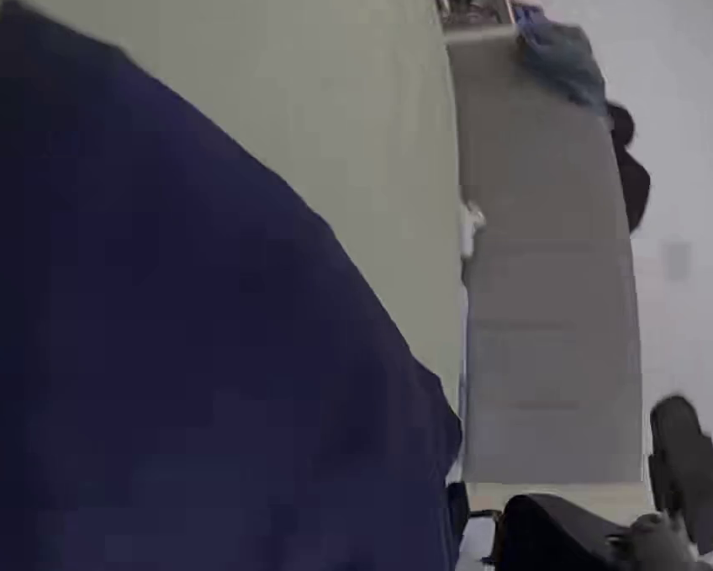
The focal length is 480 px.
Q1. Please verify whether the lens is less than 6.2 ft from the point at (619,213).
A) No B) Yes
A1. B

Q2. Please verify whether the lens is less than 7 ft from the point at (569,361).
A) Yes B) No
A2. A

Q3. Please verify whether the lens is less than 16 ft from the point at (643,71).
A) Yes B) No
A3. A

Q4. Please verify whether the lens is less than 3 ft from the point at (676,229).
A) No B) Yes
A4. A

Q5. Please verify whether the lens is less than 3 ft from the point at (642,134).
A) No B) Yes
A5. A

